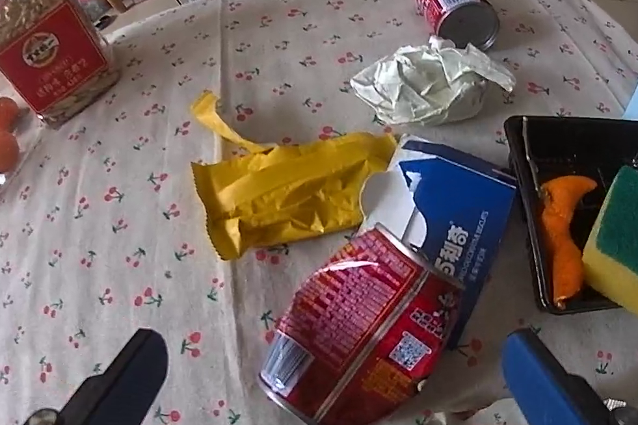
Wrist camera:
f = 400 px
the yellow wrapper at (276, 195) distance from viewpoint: 21.4 cm
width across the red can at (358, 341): 6.4 cm
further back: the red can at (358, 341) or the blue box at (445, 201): The blue box
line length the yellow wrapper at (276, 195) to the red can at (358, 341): 9.5 cm
